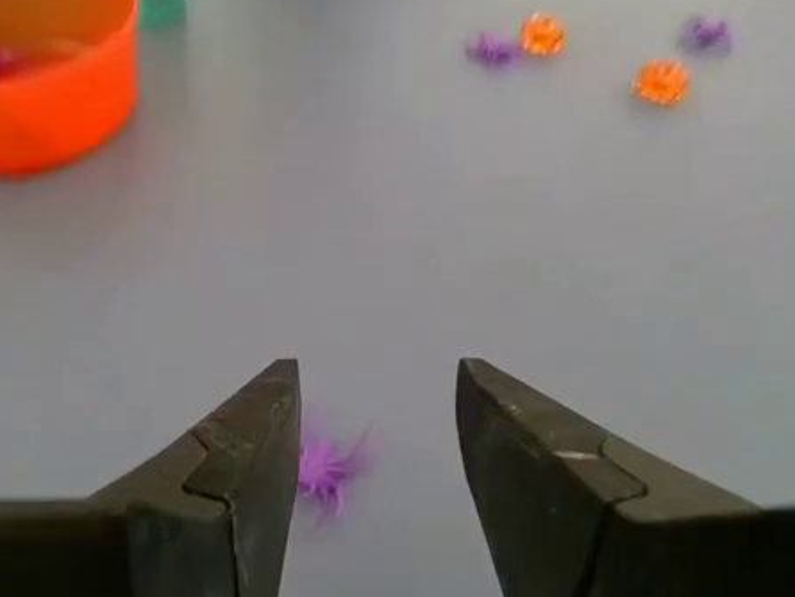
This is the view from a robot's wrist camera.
[request] Of the statements the purple spider at (329, 467) is nearer or the orange pumpkin bead at (661, 79) is nearer, regarding closeness to the lens, which one holds?
[reply] the purple spider is nearer
[request] From the camera's perspective, is 'to the left of the purple spider at (329, 467)' a wrong description of where the orange pumpkin bead at (661, 79) is?
[reply] yes
[request] If a marble started at the orange pumpkin bead at (661, 79) and rolled straight toward the left edge of the photo, would it cross the photo's centre line?
[reply] yes
